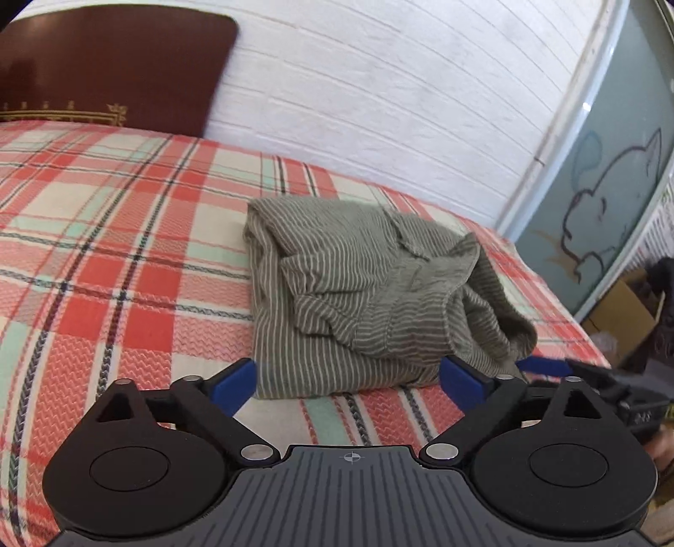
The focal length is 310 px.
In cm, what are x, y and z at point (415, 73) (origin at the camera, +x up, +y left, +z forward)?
(43.9, -13.6, 54.0)

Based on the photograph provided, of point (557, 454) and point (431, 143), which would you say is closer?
point (557, 454)

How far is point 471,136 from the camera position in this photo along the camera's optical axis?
2.168ft

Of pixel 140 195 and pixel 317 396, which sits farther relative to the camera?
pixel 140 195

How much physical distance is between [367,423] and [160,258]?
20.2 centimetres

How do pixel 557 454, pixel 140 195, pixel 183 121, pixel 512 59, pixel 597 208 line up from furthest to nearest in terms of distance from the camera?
pixel 597 208 → pixel 512 59 → pixel 183 121 → pixel 140 195 → pixel 557 454

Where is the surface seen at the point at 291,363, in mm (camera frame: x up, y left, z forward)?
(-47, 34, 182)

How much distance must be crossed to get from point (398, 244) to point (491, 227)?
0.699 m

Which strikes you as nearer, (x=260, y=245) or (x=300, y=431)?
(x=300, y=431)

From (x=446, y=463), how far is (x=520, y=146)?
0.885 metres

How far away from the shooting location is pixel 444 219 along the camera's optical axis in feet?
2.048

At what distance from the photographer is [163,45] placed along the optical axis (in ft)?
1.190

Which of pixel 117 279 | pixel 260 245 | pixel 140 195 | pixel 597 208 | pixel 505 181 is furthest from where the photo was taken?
pixel 597 208

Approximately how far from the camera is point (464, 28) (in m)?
0.480

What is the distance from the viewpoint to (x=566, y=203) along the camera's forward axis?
841 millimetres

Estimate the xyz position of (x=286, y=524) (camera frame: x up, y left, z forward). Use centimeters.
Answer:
(-4.1, 1.1, 4.1)

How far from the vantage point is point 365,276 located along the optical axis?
224 millimetres

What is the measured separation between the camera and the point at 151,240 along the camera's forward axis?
0.237 meters

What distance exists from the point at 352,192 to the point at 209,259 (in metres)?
0.327

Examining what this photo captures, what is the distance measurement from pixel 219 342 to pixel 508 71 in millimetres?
815

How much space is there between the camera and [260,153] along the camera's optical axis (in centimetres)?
52.0

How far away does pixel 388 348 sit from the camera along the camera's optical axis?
19.1 cm

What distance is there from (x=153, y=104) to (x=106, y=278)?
1.471 feet
